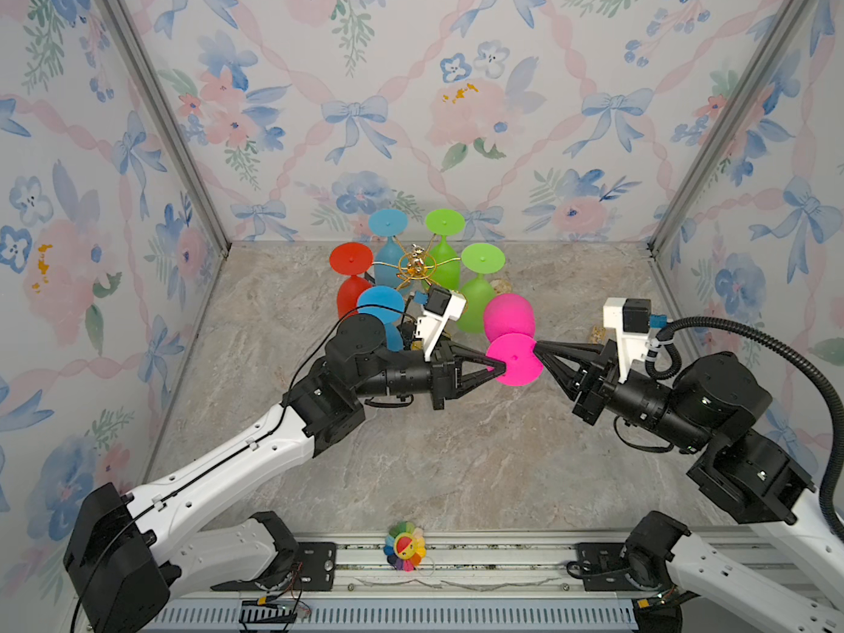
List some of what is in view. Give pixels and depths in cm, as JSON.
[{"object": "rainbow flower toy", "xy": [404, 546], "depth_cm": 76.6}]
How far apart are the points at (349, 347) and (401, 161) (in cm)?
67.7
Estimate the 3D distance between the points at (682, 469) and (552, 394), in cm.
26.7
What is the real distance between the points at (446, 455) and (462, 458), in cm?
3.0
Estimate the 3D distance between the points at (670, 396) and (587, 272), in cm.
72.0
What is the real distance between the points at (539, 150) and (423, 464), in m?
0.738
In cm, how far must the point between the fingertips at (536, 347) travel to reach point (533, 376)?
4.2
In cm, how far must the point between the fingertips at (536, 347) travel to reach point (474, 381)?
9.2
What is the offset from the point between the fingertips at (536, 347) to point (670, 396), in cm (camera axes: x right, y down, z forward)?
12.2, 4.2, -9.2
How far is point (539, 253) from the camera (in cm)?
122.2
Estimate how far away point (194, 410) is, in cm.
93.5
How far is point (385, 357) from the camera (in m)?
0.513
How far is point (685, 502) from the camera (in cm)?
82.9
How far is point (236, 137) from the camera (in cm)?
101.9
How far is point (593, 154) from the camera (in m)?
1.059
